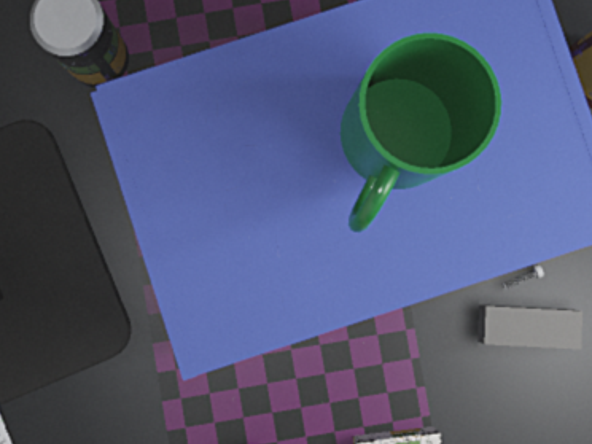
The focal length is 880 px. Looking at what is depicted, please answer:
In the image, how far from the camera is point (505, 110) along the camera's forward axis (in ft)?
1.849

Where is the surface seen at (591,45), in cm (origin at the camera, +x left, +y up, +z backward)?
(-23.3, 14.0, -69.9)

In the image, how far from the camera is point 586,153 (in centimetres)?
56.5

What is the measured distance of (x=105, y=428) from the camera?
749 mm

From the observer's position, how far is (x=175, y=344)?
1.804ft

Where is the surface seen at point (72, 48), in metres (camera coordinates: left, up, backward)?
(0.161, 0.125, -0.625)

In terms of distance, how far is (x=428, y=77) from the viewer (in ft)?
1.752

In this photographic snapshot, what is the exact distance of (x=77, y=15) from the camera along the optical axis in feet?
2.053

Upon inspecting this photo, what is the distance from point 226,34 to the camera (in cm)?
76.4

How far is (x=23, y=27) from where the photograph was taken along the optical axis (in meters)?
0.758

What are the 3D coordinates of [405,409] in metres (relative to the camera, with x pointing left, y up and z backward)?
(-0.094, -0.162, -0.759)

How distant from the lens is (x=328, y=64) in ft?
1.838
